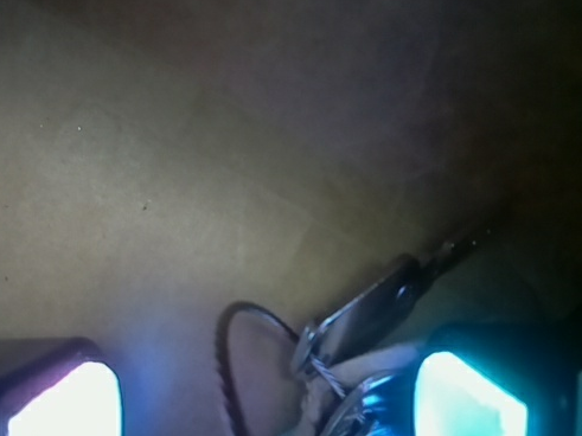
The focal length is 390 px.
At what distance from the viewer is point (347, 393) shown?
0.071 metres

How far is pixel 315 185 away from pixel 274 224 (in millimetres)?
11

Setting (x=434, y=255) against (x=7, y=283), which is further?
(x=434, y=255)

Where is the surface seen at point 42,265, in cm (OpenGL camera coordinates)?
(-4.2, -0.8, -6.1)

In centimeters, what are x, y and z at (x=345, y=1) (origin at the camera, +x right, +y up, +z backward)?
(0.9, 3.7, -6.7)

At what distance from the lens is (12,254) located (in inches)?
2.35

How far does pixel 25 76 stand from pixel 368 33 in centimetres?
6.1

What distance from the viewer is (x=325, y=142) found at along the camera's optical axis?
7.7 centimetres

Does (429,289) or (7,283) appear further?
(429,289)

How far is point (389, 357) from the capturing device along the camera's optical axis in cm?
7.1

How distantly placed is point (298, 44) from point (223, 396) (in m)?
0.065

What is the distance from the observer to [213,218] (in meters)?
0.072

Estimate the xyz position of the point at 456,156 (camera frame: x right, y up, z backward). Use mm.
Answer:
(33, 12, -80)

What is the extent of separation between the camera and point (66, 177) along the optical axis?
6.4 centimetres

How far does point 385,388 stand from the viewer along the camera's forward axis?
71mm

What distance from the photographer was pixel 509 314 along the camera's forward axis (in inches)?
3.26

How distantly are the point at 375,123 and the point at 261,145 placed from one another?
0.022 meters

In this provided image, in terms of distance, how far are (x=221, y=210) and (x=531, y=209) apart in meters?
0.063

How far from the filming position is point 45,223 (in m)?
0.062
